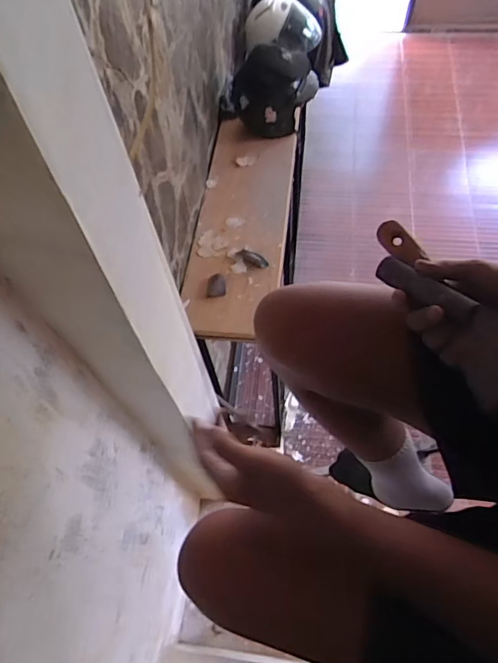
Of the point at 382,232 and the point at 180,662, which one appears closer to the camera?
the point at 382,232

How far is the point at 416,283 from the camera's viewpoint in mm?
436

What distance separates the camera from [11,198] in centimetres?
49.9

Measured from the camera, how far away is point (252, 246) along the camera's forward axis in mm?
1525

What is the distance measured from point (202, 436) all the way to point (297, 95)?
158.0 cm

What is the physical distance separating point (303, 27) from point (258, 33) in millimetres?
227

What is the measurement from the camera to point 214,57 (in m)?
1.70

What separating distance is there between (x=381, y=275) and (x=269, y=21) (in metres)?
2.06

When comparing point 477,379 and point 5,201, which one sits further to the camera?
point 5,201

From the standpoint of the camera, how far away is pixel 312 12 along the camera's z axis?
2.16 meters

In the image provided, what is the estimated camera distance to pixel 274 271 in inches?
58.51

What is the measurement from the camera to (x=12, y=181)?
47.7 centimetres

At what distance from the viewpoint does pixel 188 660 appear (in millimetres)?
1712

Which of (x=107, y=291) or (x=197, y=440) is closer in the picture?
(x=197, y=440)

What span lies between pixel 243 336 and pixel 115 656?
999mm

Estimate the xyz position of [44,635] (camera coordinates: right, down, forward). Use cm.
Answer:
(-36.7, 54.6, 84.6)

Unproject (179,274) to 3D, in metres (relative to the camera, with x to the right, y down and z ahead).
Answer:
(-0.209, -0.171, 1.408)

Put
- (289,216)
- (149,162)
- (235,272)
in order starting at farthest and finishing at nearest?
(289,216) → (235,272) → (149,162)

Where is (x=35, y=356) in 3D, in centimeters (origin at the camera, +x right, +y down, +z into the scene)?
(-33.1, 3.9, 73.3)

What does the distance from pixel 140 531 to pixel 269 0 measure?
7.074 feet

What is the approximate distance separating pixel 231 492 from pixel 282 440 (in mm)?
2084

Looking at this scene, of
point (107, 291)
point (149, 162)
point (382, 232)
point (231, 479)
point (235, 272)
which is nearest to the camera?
point (231, 479)

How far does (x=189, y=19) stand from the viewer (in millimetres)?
1353
